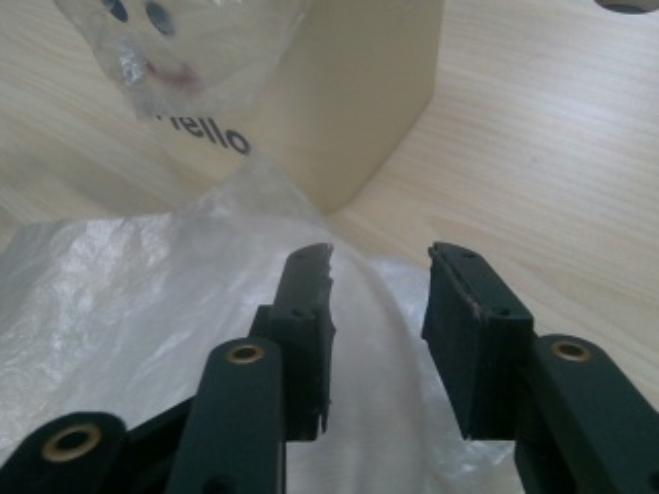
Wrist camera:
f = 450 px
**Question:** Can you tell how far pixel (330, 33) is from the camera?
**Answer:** Depth: 16.2cm.

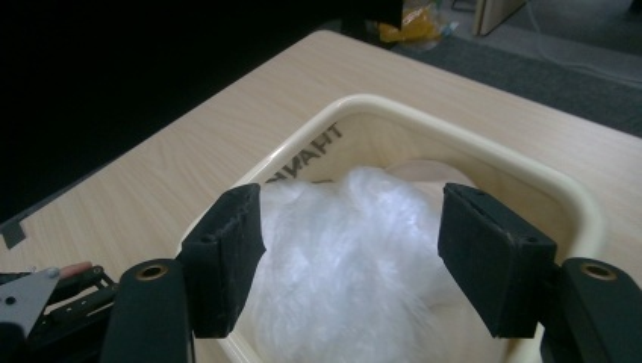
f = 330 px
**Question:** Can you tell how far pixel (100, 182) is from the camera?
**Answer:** Depth: 44.0cm.

